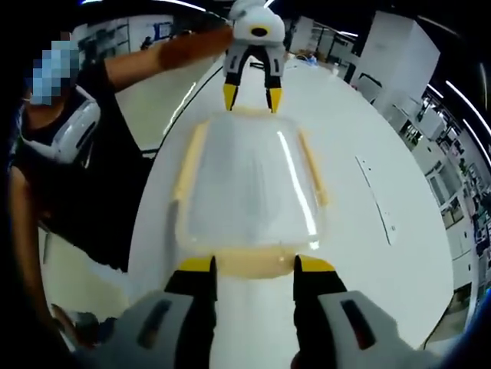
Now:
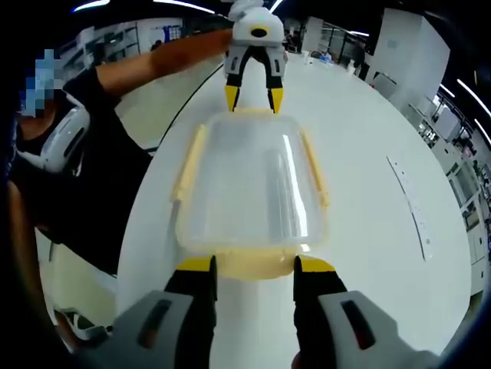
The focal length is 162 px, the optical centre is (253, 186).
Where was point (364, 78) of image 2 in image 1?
[349, 80]
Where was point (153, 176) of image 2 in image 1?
[155, 173]
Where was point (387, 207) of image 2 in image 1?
[350, 199]
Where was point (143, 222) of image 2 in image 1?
[149, 209]
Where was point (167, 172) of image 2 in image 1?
[167, 170]
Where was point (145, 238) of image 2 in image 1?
[151, 222]
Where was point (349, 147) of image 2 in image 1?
[319, 148]
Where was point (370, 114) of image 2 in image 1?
[347, 117]
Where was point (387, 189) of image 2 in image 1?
[352, 184]
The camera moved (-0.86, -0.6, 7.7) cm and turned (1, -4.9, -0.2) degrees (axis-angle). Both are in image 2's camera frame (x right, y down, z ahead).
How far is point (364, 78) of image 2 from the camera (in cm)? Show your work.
Match in image 1: (349, 80)
Lens distortion: too large to triangulate
Depth by eye ≈ 225.4 cm
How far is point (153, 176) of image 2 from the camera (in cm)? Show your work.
Match in image 1: (155, 173)
Lens distortion: too large to triangulate
Depth by eye ≈ 25.3 cm
